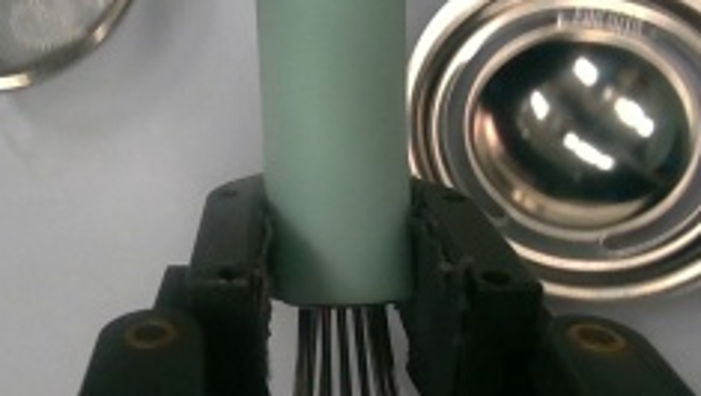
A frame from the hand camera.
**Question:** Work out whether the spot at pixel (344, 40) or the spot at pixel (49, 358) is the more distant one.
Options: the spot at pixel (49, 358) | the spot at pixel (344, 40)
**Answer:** the spot at pixel (49, 358)

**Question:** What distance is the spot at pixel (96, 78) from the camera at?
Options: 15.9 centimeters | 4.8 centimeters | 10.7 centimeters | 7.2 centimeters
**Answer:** 15.9 centimeters

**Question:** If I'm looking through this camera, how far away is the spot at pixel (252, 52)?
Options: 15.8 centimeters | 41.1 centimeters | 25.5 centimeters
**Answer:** 15.8 centimeters

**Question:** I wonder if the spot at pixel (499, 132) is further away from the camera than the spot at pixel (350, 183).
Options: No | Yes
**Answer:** Yes

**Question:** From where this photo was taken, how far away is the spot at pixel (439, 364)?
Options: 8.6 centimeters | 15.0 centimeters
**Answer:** 8.6 centimeters

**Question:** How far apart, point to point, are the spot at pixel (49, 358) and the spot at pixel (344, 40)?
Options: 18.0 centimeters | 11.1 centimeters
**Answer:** 11.1 centimeters

